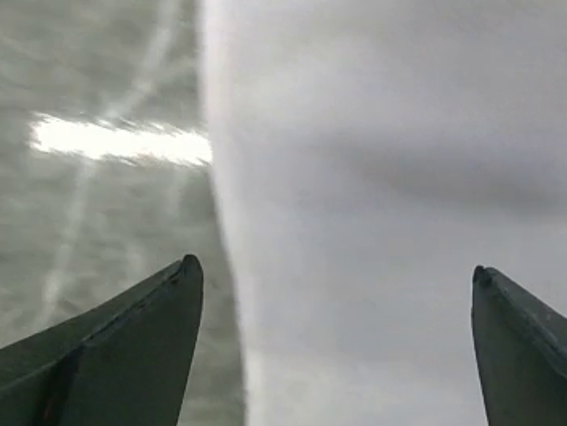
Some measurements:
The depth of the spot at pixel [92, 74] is 209 mm.
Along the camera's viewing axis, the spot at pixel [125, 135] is 216 mm out.
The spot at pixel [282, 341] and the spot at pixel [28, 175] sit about 108 mm from each other.
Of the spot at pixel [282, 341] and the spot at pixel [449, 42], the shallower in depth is the spot at pixel [449, 42].
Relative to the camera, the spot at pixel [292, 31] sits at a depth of 199 mm.
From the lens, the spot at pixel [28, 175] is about 224 mm away.
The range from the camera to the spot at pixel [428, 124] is 207 mm.
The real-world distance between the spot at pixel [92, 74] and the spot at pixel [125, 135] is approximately 22 mm.
